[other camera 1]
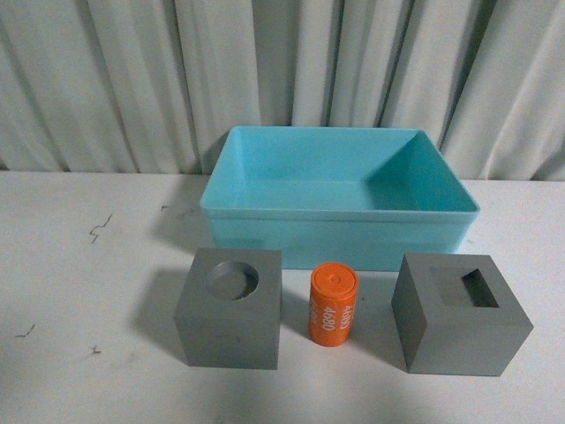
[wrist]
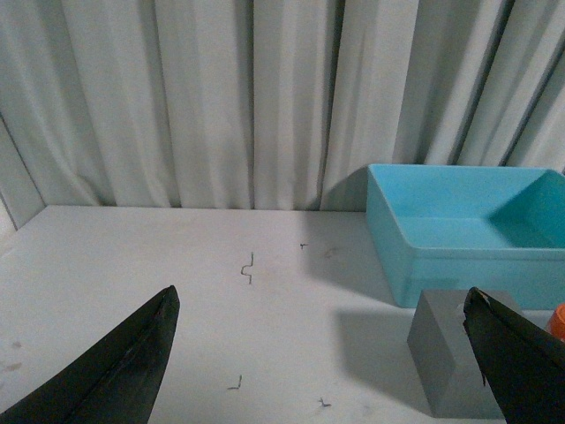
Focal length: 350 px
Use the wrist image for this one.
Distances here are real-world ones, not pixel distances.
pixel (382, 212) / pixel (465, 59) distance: 0.249 meters
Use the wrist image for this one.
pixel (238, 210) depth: 0.664 meters
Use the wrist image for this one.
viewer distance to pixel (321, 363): 0.385 meters
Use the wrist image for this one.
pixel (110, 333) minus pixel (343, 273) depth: -0.434 meters
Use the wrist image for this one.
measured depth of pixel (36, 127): 0.564 meters
